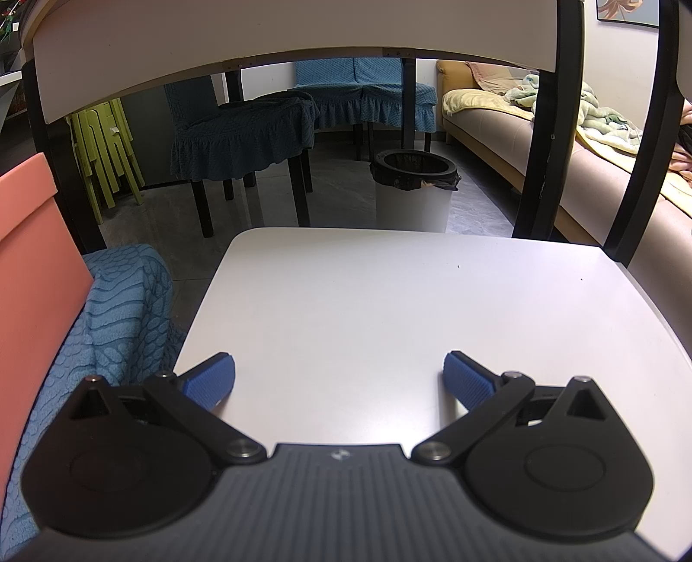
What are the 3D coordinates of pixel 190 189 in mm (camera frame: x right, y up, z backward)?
(-762, 467, -1478)

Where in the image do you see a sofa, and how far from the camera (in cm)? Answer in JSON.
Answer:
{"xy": [595, 189], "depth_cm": 59.8}

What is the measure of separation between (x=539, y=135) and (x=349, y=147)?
1547mm

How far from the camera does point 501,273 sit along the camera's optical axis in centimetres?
21.4

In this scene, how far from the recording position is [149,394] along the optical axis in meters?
0.071

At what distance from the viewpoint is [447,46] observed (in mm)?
256

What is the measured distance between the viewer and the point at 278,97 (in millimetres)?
870

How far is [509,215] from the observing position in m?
1.117

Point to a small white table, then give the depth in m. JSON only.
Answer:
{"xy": [411, 311], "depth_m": 0.184}

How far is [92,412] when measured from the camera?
6.4cm

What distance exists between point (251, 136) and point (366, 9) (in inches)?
27.59

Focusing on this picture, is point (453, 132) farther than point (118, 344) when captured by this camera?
Yes

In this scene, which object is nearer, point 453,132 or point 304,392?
point 304,392

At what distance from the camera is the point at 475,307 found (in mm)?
187

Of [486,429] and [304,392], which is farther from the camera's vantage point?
[304,392]

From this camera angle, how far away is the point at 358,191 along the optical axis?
1.314 meters

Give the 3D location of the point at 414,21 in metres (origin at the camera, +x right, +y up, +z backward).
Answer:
(0.074, 0.257, -0.238)

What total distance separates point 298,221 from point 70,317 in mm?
934

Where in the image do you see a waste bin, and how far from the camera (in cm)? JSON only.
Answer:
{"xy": [413, 190], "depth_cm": 72.5}

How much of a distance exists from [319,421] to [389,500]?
9.5cm
